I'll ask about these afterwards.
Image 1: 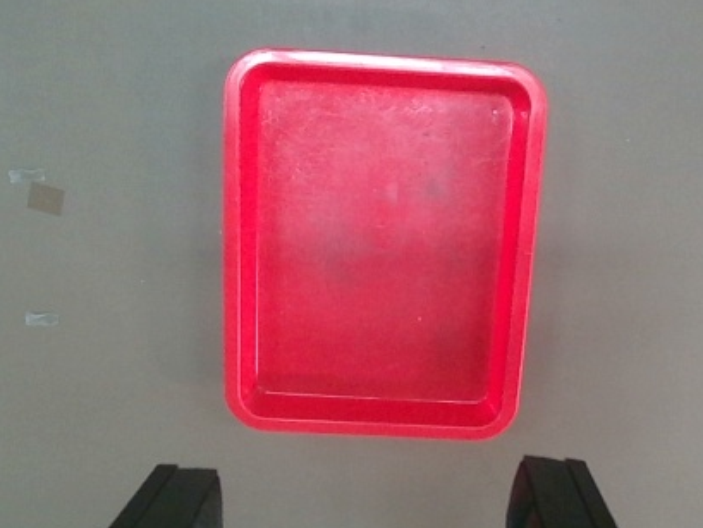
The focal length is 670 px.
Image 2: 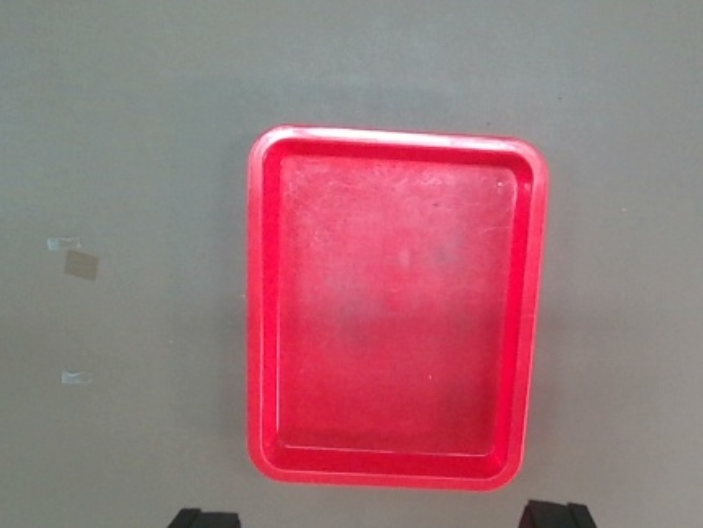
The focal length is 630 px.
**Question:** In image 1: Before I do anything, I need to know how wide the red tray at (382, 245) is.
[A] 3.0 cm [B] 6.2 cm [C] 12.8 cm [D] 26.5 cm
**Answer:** [D]

